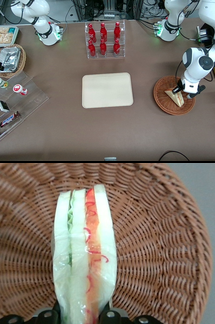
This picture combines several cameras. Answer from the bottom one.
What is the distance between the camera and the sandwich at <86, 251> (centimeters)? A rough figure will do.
14 cm

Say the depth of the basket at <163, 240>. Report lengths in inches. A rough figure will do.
10 in

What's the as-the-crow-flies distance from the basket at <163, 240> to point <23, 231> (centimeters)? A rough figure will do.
18 cm

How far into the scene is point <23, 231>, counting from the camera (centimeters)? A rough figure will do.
23 cm

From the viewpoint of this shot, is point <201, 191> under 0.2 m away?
Nope

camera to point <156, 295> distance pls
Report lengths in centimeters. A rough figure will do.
26 cm

